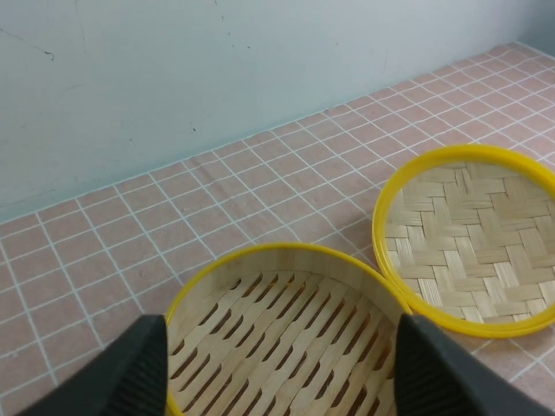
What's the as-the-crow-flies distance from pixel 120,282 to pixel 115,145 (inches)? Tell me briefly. Pixel 120,282 and pixel 115,145 are 7.2 in apart.
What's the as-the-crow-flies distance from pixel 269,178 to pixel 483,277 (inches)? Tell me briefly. Pixel 269,178 and pixel 483,277 are 11.5 in apart.
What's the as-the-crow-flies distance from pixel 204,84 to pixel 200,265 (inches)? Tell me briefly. Pixel 204,84 and pixel 200,265 are 9.5 in apart.
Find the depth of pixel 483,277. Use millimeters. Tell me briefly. The range from the camera to pixel 483,277 is 573 mm.
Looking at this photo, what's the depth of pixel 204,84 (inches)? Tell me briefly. The camera is separated from pixel 204,84 by 26.4 in.
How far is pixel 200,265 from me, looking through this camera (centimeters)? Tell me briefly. In camera coordinates, pixel 200,265 has a depth of 57.9 cm.
